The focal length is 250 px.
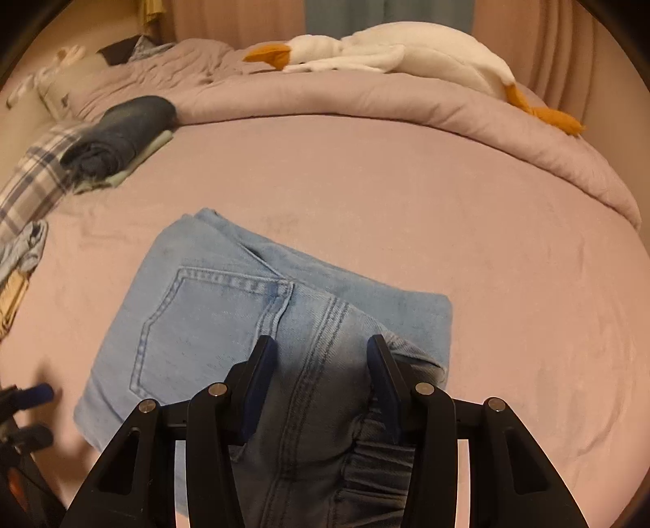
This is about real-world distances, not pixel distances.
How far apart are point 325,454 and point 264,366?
51 mm

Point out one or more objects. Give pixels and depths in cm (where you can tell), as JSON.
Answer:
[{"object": "rolled pink duvet", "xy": [365, 97], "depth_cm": 33.6}, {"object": "white goose plush", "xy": [386, 53]}, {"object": "jeans", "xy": [203, 325], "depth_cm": 12.9}]

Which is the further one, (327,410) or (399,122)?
(399,122)

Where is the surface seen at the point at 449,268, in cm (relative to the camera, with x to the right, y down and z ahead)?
(9.9, -0.7, 18.4)

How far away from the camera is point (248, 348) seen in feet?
0.389

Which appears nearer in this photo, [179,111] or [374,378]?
[374,378]

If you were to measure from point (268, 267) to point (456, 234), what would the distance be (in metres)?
0.169

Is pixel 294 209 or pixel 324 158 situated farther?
pixel 324 158

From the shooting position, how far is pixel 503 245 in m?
0.198

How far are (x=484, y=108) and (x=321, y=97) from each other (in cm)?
29.2

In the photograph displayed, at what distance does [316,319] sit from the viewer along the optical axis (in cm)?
11.8

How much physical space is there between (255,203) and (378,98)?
0.288 metres

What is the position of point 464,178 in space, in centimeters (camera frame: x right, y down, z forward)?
(17.4, -12.3, 26.3)

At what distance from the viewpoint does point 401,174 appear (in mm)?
263

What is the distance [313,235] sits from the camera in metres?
0.207

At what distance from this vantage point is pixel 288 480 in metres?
0.090

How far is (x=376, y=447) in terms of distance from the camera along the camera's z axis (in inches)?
3.67

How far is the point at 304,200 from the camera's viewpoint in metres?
0.235
